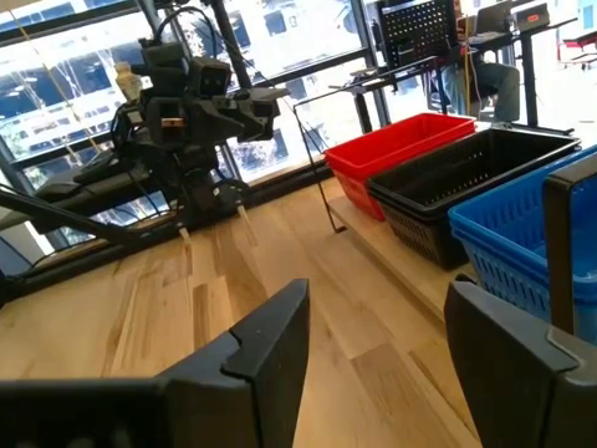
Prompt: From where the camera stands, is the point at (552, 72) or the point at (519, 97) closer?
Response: The point at (519, 97).

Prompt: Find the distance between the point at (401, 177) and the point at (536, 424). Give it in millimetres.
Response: Roughly 349 millimeters in a straight line.

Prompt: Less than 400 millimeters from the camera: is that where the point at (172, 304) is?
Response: No

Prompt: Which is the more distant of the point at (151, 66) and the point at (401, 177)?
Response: The point at (151, 66).

